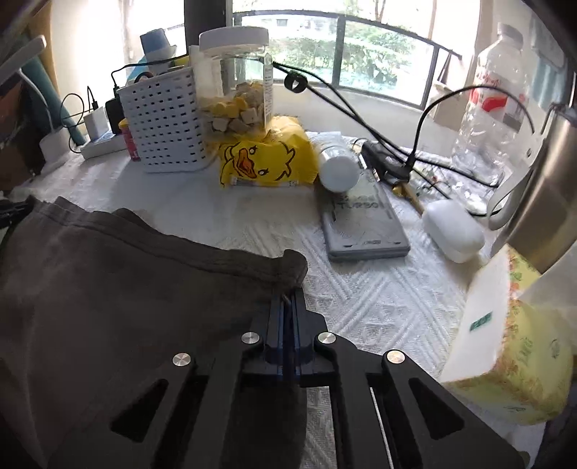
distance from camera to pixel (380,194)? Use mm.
Pixel (380,194) sits about 182 millimetres away.
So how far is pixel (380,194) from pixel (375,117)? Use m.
Straight line: 1.617 metres.
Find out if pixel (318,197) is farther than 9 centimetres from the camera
yes
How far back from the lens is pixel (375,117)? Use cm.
That's 141.6 centimetres.
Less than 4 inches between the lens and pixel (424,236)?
no
